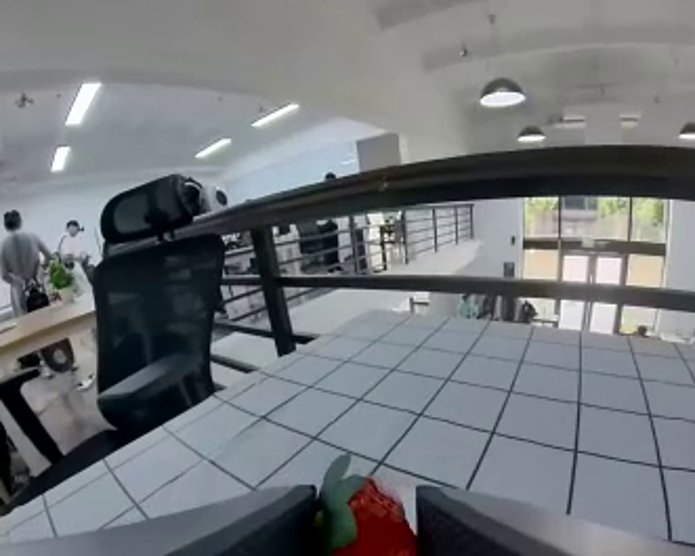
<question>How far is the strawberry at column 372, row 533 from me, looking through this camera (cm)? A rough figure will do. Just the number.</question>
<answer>8</answer>
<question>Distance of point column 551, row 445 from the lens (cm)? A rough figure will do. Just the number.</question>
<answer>19</answer>
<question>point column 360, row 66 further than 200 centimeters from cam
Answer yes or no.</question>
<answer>yes</answer>
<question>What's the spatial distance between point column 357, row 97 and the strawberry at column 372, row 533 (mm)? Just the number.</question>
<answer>4441</answer>
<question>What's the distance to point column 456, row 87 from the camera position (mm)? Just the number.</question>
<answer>5197</answer>
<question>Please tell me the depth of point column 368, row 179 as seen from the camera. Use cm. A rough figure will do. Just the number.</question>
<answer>64</answer>
